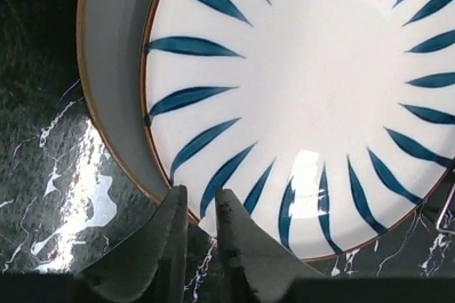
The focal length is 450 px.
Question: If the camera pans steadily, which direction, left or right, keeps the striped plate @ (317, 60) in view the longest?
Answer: right

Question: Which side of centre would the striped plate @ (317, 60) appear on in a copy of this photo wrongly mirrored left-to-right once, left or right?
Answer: left

